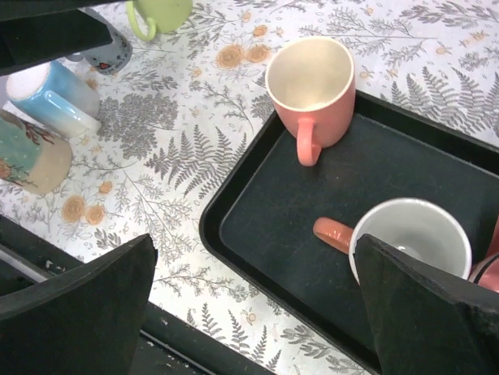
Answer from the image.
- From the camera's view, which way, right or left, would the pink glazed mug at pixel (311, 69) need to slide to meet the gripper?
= left
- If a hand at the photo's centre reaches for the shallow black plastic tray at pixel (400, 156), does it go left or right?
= right
